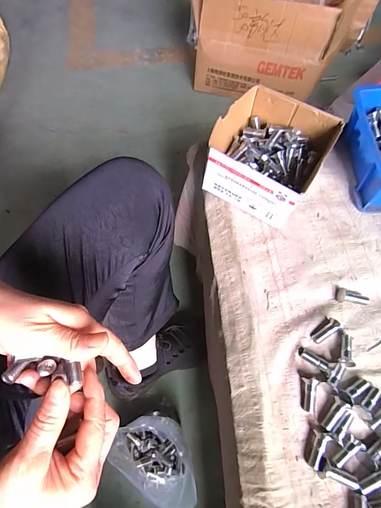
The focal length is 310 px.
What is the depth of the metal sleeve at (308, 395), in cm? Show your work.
Edge pixels: (312, 377), (307, 413)
Real size: about 3.9 cm
Size in pixels = sqrt((312 - 307)^2 + (413 - 377)^2) = 36 px
Depth = focal length * real size / size in pixels = 310 * 3.9 / 36 = 33.6 cm
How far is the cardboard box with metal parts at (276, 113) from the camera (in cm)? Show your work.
Edge pixels: (296, 99), (238, 208)
Real size: about 17.6 cm
Size in pixels = sqrt((296 - 238)^2 + (208 - 99)^2) = 123 px
Depth = focal length * real size / size in pixels = 310 * 17.6 / 123 = 44.4 cm
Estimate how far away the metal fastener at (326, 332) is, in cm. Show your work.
Edge pixels: (310, 338), (339, 321)
Real size: about 3.9 cm
Size in pixels = sqrt((339 - 310)^2 + (338 - 321)^2) = 34 px
Depth = focal length * real size / size in pixels = 310 * 3.9 / 34 = 35.6 cm
